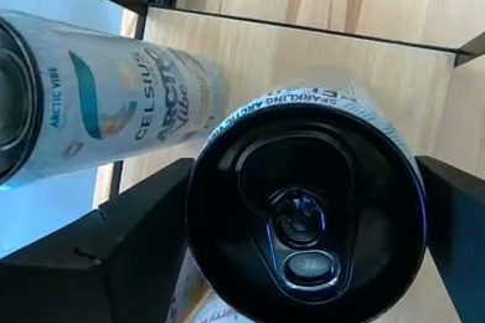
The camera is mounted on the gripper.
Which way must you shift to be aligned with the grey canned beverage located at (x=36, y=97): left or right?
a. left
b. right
a

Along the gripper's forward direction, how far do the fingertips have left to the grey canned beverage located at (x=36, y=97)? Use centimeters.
0.5 cm

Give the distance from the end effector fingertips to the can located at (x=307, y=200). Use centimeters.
2.3 cm

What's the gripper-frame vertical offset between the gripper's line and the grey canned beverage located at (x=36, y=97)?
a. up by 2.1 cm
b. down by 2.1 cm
a

